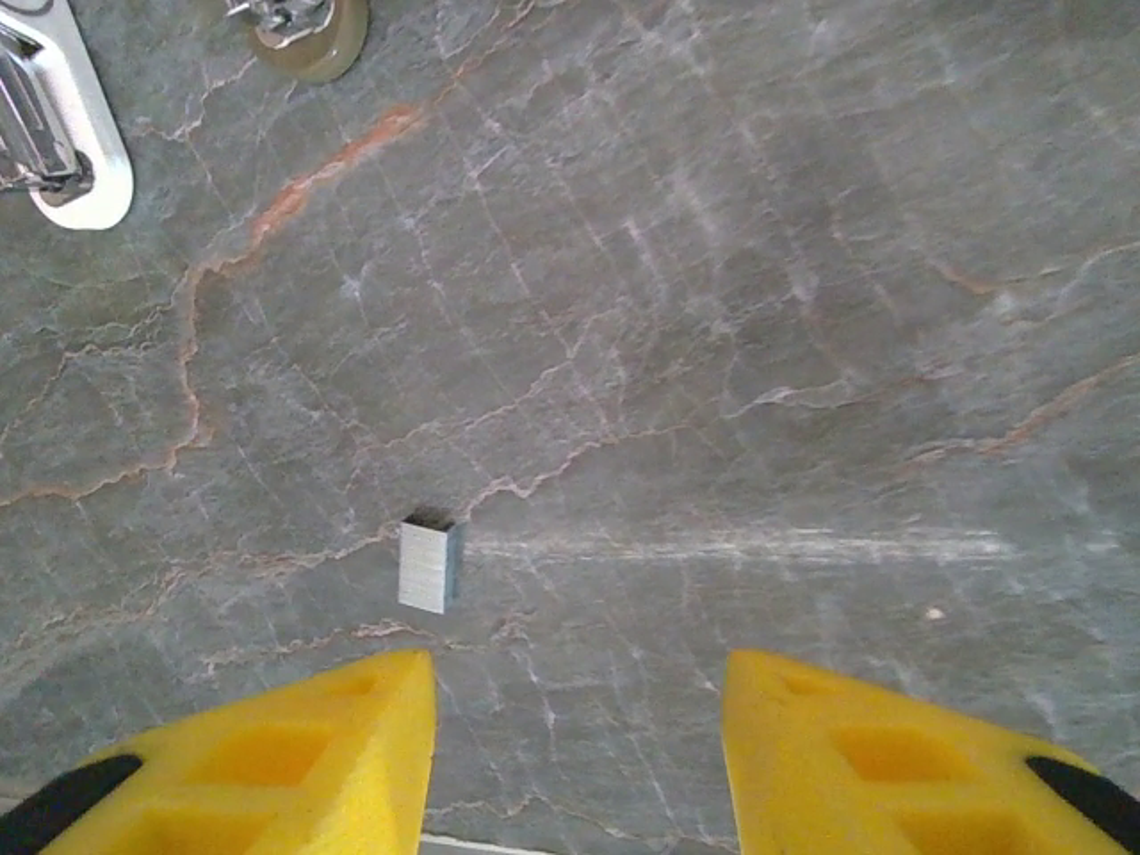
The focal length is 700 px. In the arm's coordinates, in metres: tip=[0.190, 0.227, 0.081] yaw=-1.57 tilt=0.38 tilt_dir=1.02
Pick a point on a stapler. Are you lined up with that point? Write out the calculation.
Stapler: at (77, 177)
Going straight down, the gripper lands at: (676, 508)
Error right in the image: about -0.146 m
Error up in the image: about 0.073 m
Image right, in the arm's axes = (cos(yaw), sin(yaw)) = (cos(-1.57), sin(-1.57)) = (0.001, -1.000)
Image up, in the arm's axes = (-sin(yaw), cos(yaw)) = (1.000, 0.001)
Move = error right * image right + error up * image up = -0.146 * (0.001, -1.000) + 0.073 * (1.000, 0.001) = (0.073, 0.146) m
Target = tip + move = (0.190, 0.227) + (0.073, 0.146) = (0.263, 0.373) m
Distance to move = sqrt(0.073^2 + 0.146^2) = 0.163 m
Lined up (within 0.02 m)? 0.163 >= 0.02, so no
